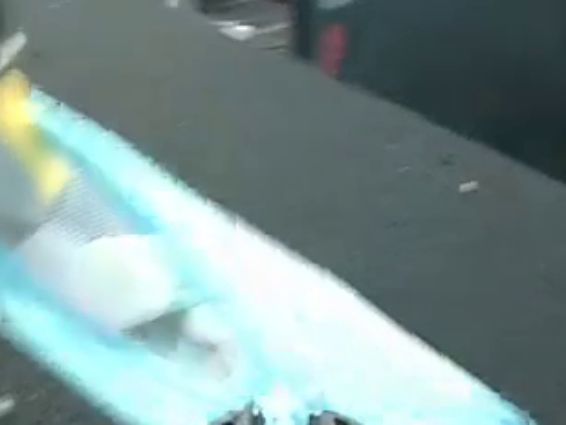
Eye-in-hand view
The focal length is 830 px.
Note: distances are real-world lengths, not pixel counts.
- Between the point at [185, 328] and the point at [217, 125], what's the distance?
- roughly 32.0cm
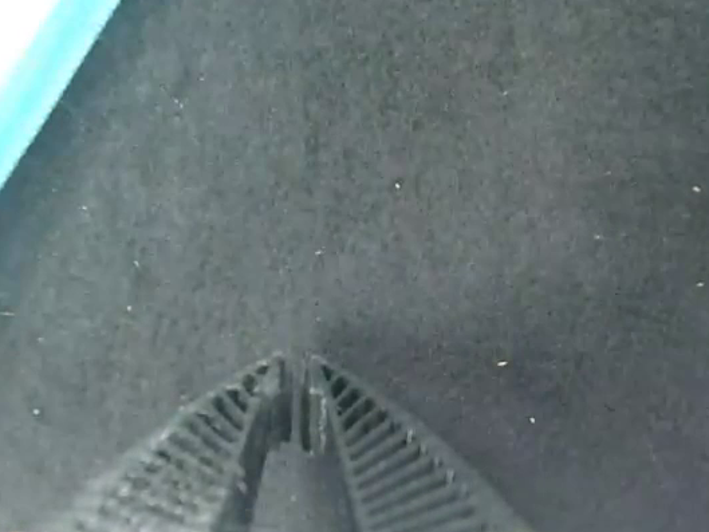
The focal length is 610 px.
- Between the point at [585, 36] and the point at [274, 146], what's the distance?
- roughly 7.3cm
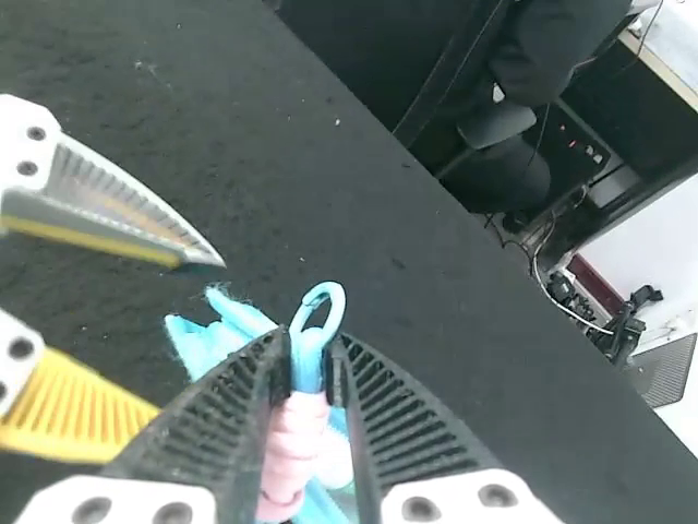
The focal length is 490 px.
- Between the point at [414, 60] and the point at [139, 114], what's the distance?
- roughly 46.0cm
